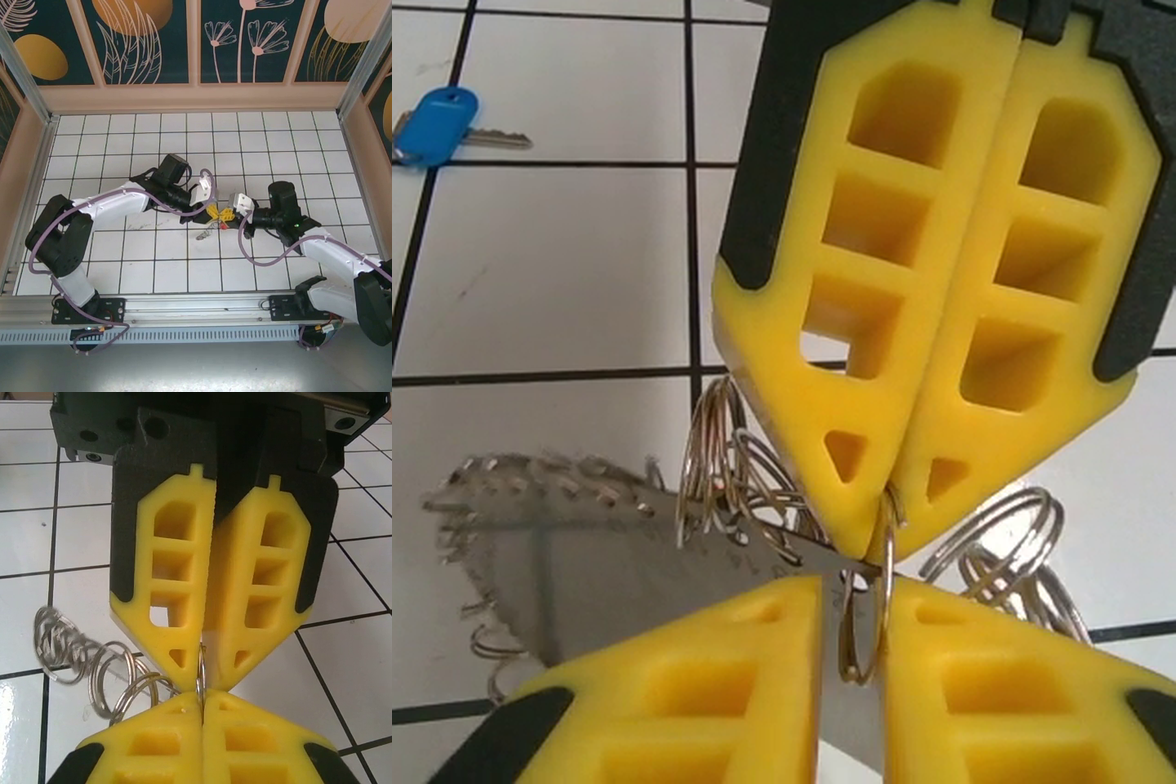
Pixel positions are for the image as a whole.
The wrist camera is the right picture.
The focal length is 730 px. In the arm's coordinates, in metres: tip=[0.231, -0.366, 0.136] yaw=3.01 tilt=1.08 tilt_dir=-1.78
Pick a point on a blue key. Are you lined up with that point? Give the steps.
Blue key: pixel (436, 124)
Going straight down, the gripper lands at: (788, 737)
Error right in the picture ≈ -0.151 m
Error up in the picture ≈ 0.214 m
Picture right, in the arm's axes = (cos(yaw), sin(yaw)) = (cos(3.01), sin(3.01)) = (-0.991, 0.131)
Picture up, in the arm's axes = (-sin(yaw), cos(yaw)) = (-0.131, -0.991)
Move = error right * picture right + error up * picture up = -0.151 * (-0.991, 0.131) + 0.214 * (-0.131, -0.991) = (0.122, -0.232) m
Goal = tip + move = (0.231, -0.366) + (0.122, -0.232) = (0.353, -0.598) m
Distance to move = sqrt(0.122^2 + (-0.232)^2) = 0.262 m
Lined up (within 0.02 m)? 0.262 >= 0.02, so no
